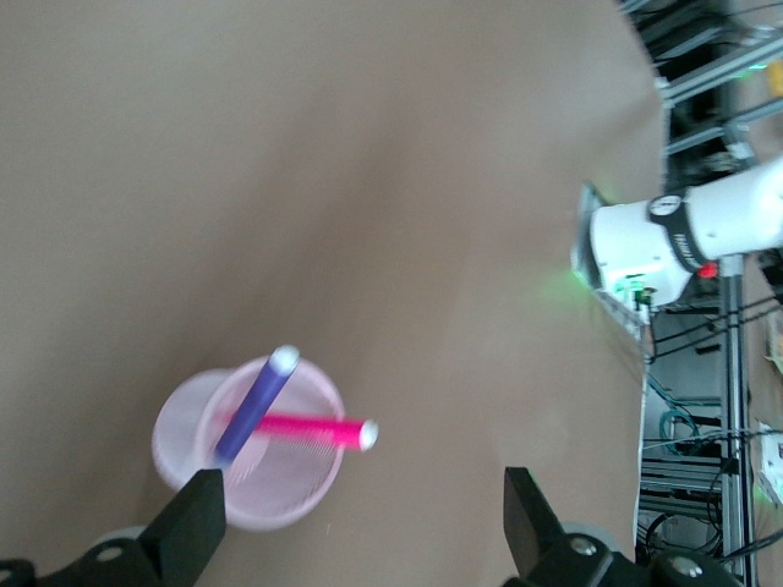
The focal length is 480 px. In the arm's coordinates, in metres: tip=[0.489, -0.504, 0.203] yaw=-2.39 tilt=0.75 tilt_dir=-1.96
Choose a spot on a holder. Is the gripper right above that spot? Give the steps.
Holder: at (184, 422)
Going straight down, the gripper lands at: (235, 451)
Error right in the picture ≈ -0.006 m
Error up in the picture ≈ 0.013 m
Picture right, in the arm's axes = (cos(yaw), sin(yaw)) = (cos(-2.39), sin(-2.39)) = (-0.731, -0.683)
Picture up, in the arm's axes = (-sin(yaw), cos(yaw)) = (0.683, -0.731)
Move = error right * picture right + error up * picture up = -0.006 * (-0.731, -0.683) + 0.013 * (0.683, -0.731) = (0.013, -0.005) m
Goal = tip + move = (0.489, -0.504) + (0.013, -0.005) = (0.502, -0.509) m
Length of the move = sqrt(0.013^2 + (-0.005)^2) = 0.014 m
Lined up (within 0.02 m)? 0.014 < 0.02, so yes
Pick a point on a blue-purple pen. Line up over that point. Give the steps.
Blue-purple pen: at (255, 407)
Going straight down, the gripper lands at: (235, 451)
Error right in the picture ≈ -0.001 m
Error up in the picture ≈ 0.023 m
Picture right, in the arm's axes = (cos(yaw), sin(yaw)) = (cos(-2.39), sin(-2.39)) = (-0.731, -0.683)
Picture up, in the arm's axes = (-sin(yaw), cos(yaw)) = (0.683, -0.731)
Move = error right * picture right + error up * picture up = -0.001 * (-0.731, -0.683) + 0.023 * (0.683, -0.731) = (0.016, -0.016) m
Goal = tip + move = (0.489, -0.504) + (0.016, -0.016) = (0.505, -0.520) m
Length of the move = sqrt(0.016^2 + (-0.016)^2) = 0.023 m
Lined up before the move (within 0.02 m)? 0.023 >= 0.02, so no
